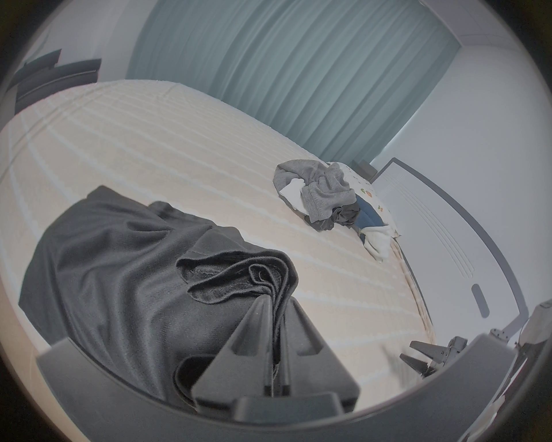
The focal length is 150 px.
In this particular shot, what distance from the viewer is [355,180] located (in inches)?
33.60

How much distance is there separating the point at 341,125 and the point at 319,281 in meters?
1.529

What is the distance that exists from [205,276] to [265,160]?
0.463 metres

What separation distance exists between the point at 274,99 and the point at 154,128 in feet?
4.222

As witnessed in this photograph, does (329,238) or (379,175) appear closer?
(329,238)

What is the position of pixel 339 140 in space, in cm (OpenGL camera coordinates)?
(66.7, 82.7, -135.3)

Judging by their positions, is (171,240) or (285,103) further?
(285,103)

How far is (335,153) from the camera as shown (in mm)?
1451

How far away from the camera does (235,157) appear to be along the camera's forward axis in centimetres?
41.1

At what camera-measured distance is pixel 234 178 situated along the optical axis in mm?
337

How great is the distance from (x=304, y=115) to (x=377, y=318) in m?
1.566

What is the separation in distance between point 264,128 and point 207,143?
694 millimetres

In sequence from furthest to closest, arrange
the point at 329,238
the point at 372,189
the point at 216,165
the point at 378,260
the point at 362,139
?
the point at 362,139 → the point at 372,189 → the point at 378,260 → the point at 329,238 → the point at 216,165

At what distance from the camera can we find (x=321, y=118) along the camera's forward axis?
4.007 ft

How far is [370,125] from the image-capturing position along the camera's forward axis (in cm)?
118.4

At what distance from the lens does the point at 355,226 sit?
53.1cm

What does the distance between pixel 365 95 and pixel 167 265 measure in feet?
5.862

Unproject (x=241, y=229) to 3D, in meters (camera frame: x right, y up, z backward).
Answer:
(-0.057, -0.014, -0.249)

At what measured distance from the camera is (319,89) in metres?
1.055

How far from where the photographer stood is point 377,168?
1.278 metres

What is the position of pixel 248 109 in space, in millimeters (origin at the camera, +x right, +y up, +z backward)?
(-258, 1096, -1246)

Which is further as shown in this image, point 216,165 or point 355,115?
point 355,115

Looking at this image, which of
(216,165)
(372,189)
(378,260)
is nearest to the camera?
(216,165)
